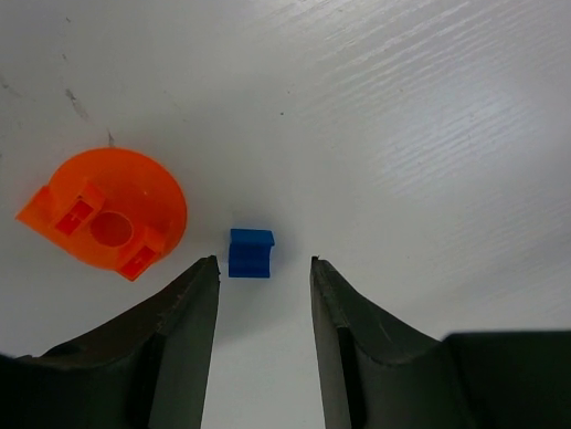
Would the horizontal pixel coordinate of the centre be larger than that of the round orange lego at [113, 207]?

yes

If a cursor that belongs on the tiny blue lego at [250, 247] sat on the round orange lego at [113, 207] instead, which way would it be off, left or right?

left

